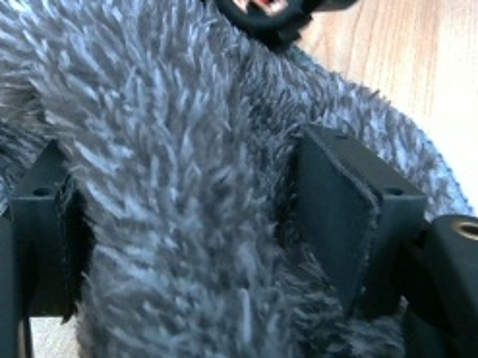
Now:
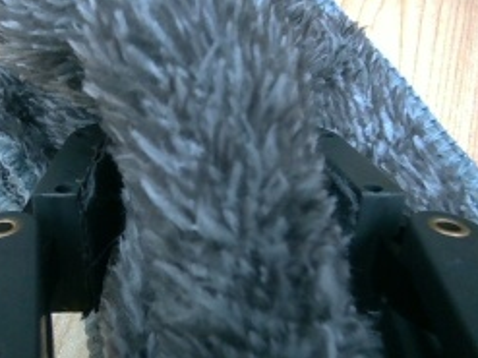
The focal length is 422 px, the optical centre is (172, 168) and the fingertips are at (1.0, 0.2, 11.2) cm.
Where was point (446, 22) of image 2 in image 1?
[370, 77]
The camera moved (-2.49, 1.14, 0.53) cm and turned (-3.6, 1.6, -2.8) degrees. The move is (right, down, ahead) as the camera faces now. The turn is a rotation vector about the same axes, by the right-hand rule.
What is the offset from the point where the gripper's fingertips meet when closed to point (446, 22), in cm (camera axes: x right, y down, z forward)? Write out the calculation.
Same point in image 1: (370, 77)
Lens distortion: small
With the camera's turn undone = (370, 77) rotated by (3.6, -1.6, 2.8) degrees = (363, 60)
Parallax in x = 363 − 446 = -83 px
Pixels from centre = 363 − 172 = 191 px
Depth = (focal length × move right − pixels from centre × move ahead) ÷ parallax = (422 × (-2.49) − 191 × 0.53) ÷ (-83) = (-1050.78 − 101.23) ÷ (-83) = -1152.01 ÷ (-83) = 13.9 cm
Right of the camera = (x − centre x) × depth ÷ focal length = (446 − 172) × 13.9 ÷ 422 = 9.0 cm
Down from the camera = (y − centre y) × depth ÷ focal length = (22 − 168) × 13.9 ÷ 422 = -4.8 cm
Offset = (right, down, depth) − fingertips = (9.0, -4.8, 13.9) − (1.0, 0.2, 11.2) = (8.0, -5.0, 2.7) cm
Between the fingers? no
